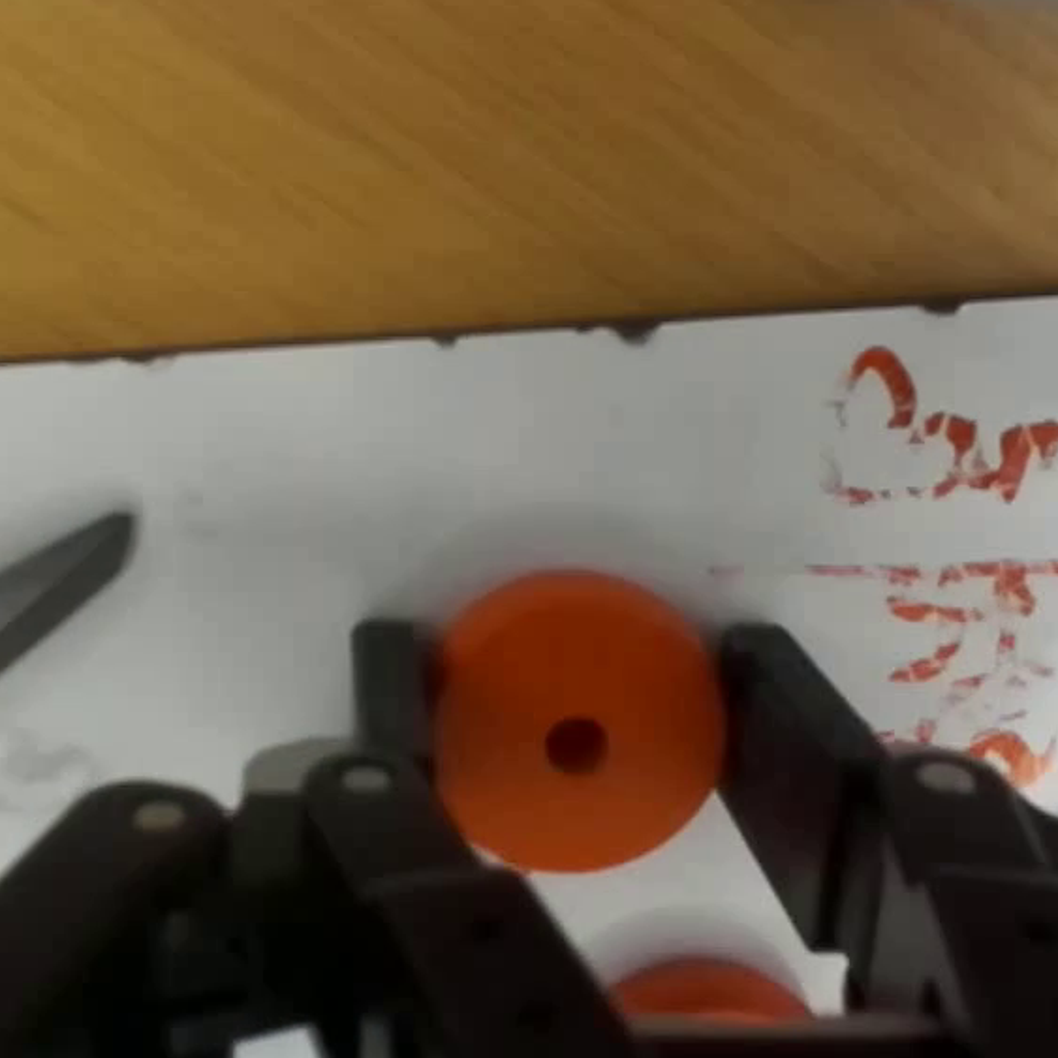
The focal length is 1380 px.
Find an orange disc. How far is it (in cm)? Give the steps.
Pixel: (577, 711)
Edge pixels: (578, 574), (578, 871)
Span in the image = 871 - 574 = 297 px
True span: about 3.6 cm
Distance = focal length * true span / span in the image = 1380 * 3.6 / 297 = 16.7 cm
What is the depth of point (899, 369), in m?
0.16
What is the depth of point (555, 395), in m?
0.16
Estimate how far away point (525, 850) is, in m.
0.17
